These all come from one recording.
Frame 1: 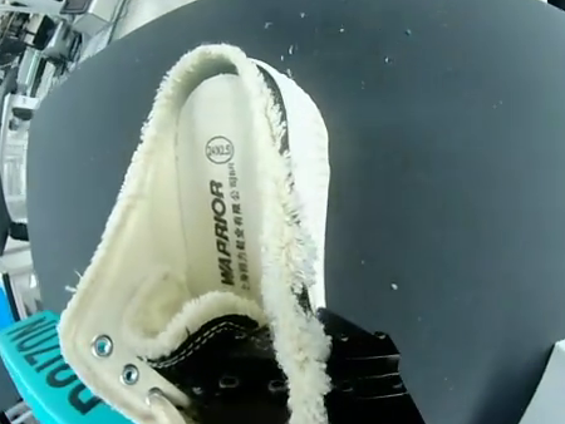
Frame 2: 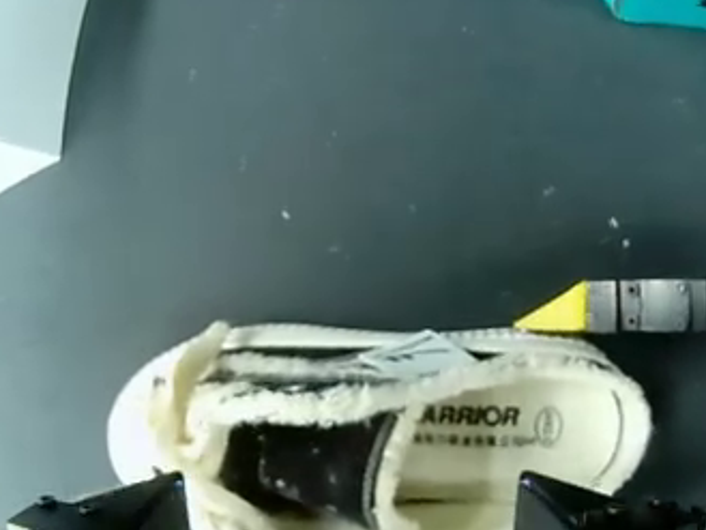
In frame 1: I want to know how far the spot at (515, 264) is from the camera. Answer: 0.147 m.
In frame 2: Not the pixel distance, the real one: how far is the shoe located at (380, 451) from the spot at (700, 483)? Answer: 0.187 m.
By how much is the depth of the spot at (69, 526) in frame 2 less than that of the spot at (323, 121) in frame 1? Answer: 0.123 m.
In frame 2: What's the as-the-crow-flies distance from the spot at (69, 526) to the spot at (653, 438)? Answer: 0.241 m.
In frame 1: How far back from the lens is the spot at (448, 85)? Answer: 0.153 m.
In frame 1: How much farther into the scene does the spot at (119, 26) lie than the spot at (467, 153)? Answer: 0.086 m.
